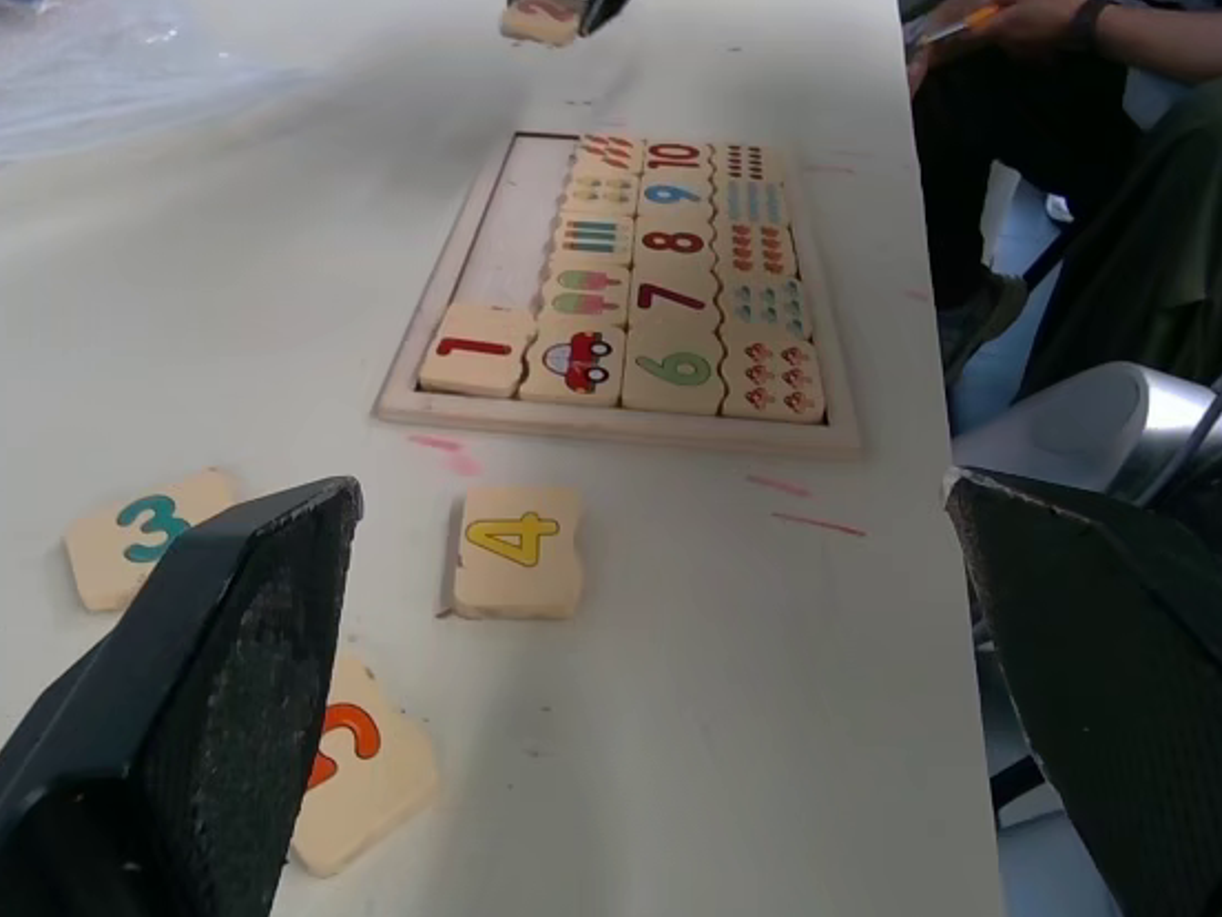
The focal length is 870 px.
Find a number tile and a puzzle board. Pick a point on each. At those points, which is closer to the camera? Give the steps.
Number tile: at (118, 543), depth ≈ 19.7 cm
Puzzle board: at (508, 255), depth ≈ 30.2 cm
Depths: 19.7 < 30.2
Closer to the camera: number tile
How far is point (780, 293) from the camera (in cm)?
28.4
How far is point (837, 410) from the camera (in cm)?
24.3
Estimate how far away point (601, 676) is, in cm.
17.9
